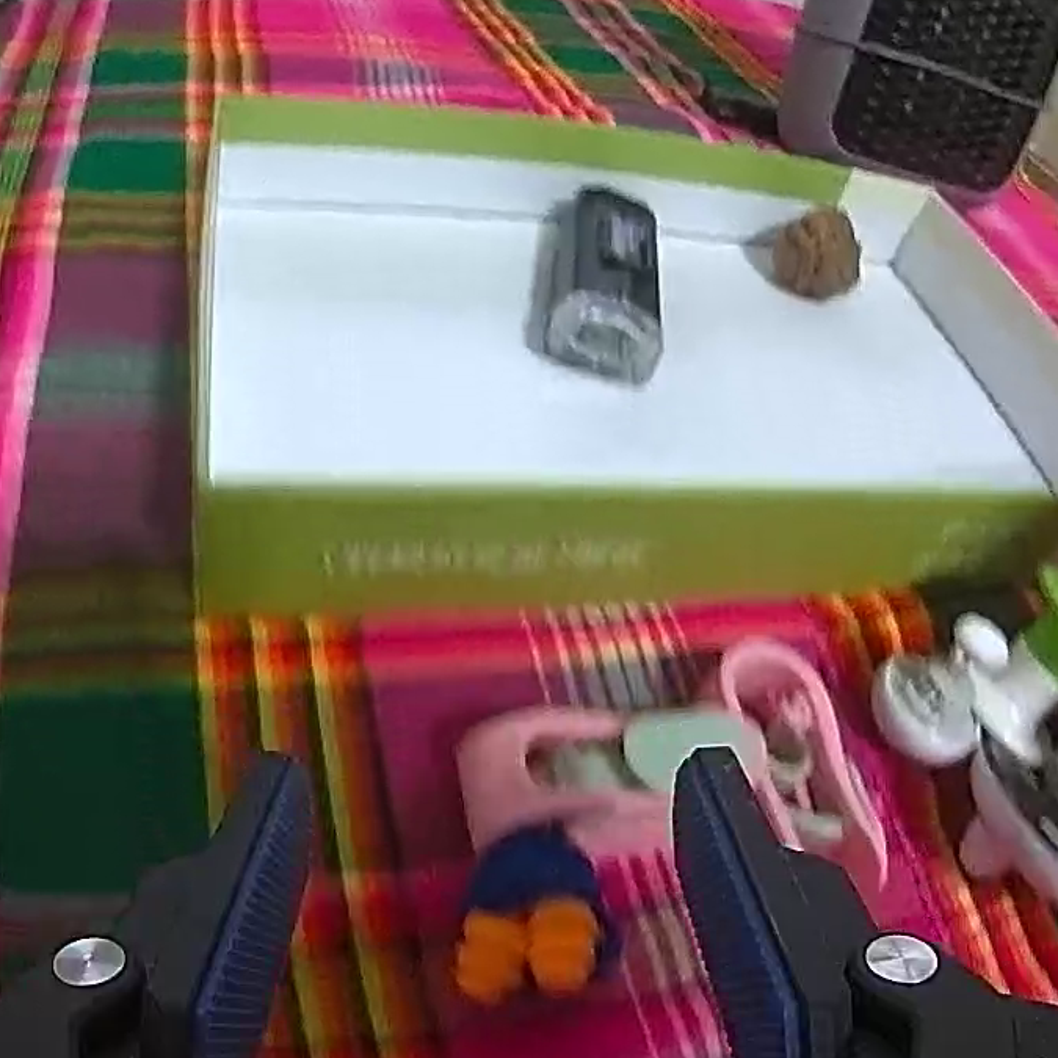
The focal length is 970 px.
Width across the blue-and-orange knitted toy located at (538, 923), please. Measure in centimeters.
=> approximately 2.1 centimeters
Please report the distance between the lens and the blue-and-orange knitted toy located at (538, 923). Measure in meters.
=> approximately 0.133 meters
